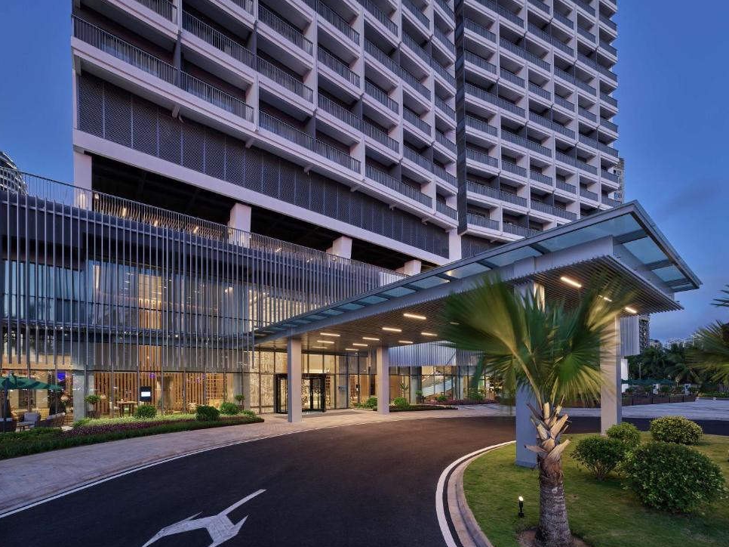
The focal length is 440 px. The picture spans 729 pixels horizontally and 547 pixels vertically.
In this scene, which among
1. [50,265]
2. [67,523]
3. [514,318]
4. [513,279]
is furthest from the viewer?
[50,265]

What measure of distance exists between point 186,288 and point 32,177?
30.7 feet

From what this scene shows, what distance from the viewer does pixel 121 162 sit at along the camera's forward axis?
25997 millimetres

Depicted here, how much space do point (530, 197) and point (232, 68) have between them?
38650 mm

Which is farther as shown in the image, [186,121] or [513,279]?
[186,121]

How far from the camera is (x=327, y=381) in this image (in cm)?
3461

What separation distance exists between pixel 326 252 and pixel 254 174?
8812 mm

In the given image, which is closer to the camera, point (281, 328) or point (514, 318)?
point (514, 318)

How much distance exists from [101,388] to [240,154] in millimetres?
17515

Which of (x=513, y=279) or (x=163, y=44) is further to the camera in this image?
(x=163, y=44)

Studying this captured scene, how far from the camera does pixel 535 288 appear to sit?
12.7 metres

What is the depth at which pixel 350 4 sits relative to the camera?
1509 inches

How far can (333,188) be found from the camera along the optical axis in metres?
37.8

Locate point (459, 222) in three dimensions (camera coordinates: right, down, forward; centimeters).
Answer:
(1066, -571, 4989)

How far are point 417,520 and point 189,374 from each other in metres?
21.2

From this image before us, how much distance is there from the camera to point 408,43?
44769mm

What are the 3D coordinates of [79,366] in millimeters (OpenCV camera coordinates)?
(-14350, 4704, 22402)

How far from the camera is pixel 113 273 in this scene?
2404 centimetres

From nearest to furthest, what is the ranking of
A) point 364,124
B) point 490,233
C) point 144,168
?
point 144,168 < point 364,124 < point 490,233

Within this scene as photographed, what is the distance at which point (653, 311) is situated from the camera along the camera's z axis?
15.9 m

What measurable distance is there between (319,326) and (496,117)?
4128 centimetres

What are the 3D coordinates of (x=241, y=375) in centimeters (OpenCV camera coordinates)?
(-789, 659, 2856)

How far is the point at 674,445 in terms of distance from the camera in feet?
27.6
